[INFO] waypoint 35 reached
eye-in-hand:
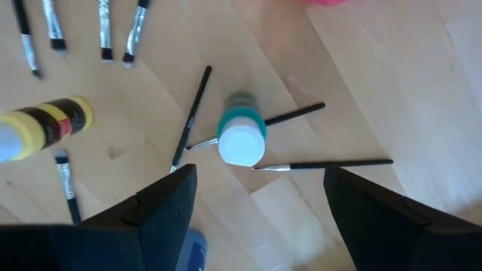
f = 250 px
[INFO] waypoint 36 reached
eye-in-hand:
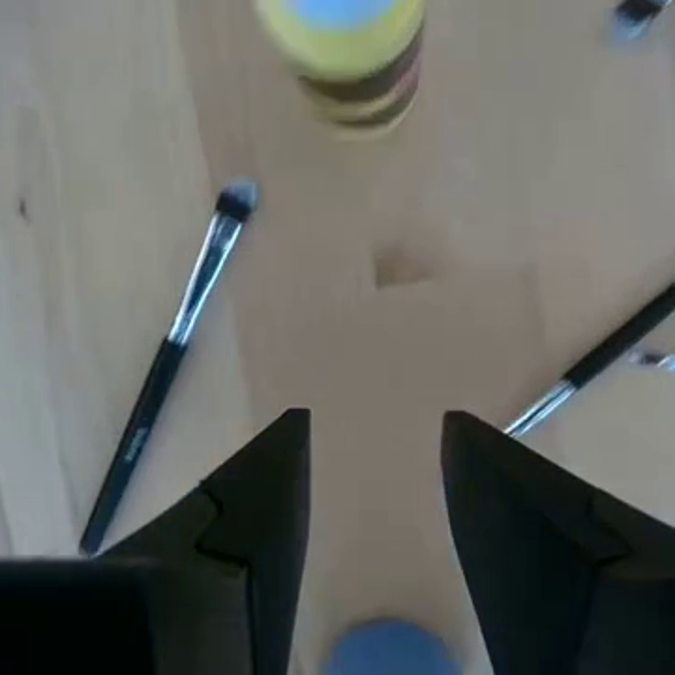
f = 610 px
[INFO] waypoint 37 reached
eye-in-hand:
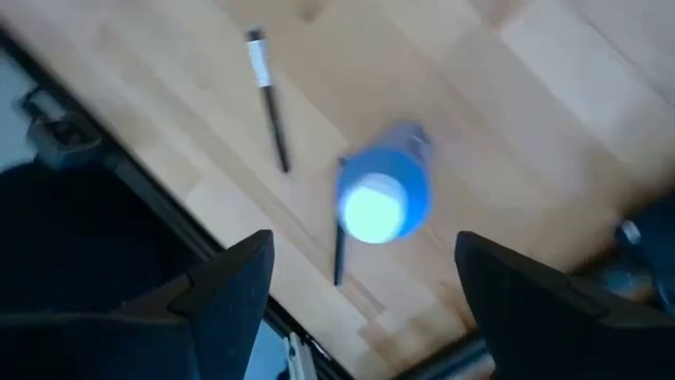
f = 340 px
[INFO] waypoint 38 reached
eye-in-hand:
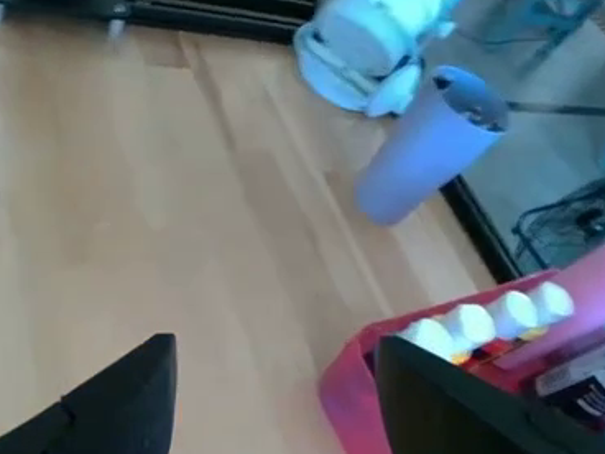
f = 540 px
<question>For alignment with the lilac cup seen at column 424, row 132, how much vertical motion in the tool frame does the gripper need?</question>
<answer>up by 0.3 inches</answer>
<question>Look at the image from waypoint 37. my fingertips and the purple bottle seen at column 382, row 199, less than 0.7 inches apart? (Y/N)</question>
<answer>N</answer>
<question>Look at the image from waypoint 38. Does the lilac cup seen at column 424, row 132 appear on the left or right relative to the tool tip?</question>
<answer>right</answer>
